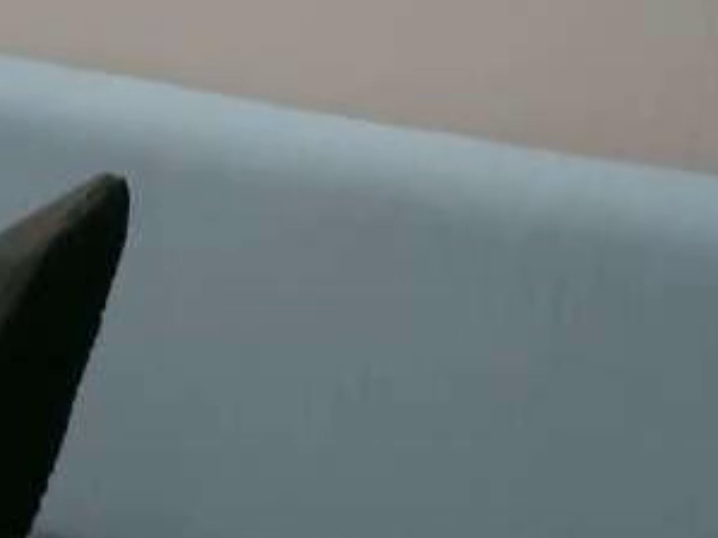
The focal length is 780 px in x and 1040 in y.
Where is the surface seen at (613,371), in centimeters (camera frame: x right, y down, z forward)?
(21.9, 6.5, 67.3)

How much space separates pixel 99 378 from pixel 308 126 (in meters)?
0.299

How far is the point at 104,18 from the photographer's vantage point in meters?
0.887

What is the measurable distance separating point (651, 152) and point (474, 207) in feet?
0.688

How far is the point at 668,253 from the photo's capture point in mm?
648

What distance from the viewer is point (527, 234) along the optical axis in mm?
675

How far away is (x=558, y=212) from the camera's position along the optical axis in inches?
26.33

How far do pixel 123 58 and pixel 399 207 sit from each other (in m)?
0.387

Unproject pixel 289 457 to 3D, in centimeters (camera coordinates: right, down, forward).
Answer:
(-6.9, 13.8, 77.6)

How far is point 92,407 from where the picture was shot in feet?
2.709

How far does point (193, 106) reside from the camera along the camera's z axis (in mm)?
768

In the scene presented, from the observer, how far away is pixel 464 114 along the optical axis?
0.804m

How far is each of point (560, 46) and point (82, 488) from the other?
0.611 m

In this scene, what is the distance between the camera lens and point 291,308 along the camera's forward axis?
74.7cm

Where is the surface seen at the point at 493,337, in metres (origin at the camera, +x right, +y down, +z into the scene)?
(0.119, 0.045, 0.698)

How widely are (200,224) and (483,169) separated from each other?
10.83 inches

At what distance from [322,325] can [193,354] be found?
0.140 m

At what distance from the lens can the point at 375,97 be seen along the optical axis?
0.824 m
